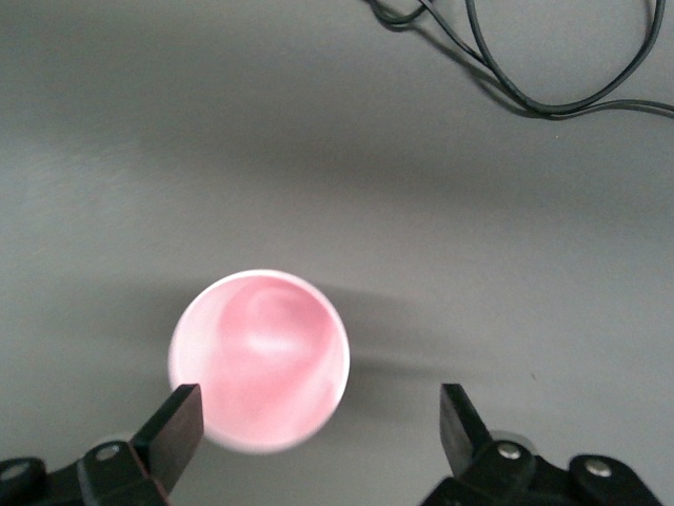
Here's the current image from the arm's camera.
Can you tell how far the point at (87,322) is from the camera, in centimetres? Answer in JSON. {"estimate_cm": 25.5}
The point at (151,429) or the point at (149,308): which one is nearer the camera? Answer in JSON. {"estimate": "point at (151,429)"}
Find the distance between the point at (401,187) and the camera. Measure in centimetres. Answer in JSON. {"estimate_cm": 25.7}
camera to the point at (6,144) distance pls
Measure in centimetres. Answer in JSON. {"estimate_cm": 25.4}
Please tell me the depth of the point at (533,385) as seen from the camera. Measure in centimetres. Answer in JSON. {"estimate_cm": 25.9}
